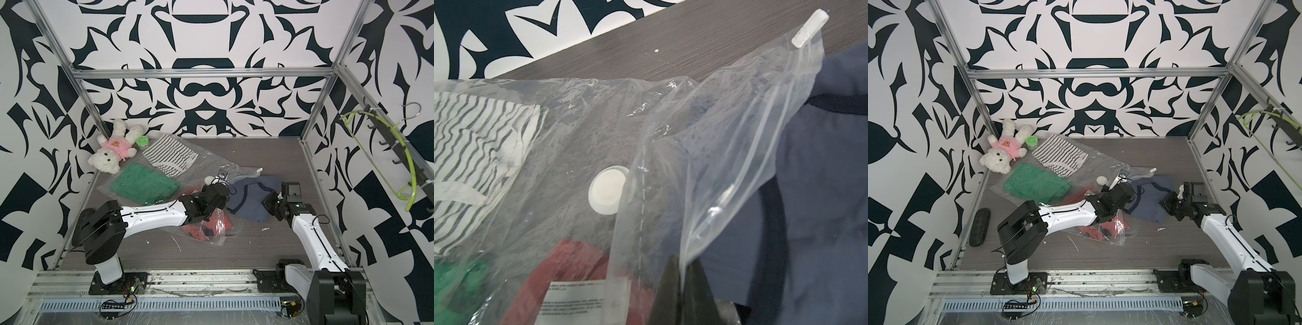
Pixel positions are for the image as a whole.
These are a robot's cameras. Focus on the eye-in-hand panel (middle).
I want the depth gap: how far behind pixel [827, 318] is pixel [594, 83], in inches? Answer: 8.8 inches
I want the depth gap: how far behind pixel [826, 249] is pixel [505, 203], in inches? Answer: 5.0 inches
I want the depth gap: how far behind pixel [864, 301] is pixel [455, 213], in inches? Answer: 6.0 inches
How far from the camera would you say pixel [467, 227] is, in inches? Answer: 11.1 inches
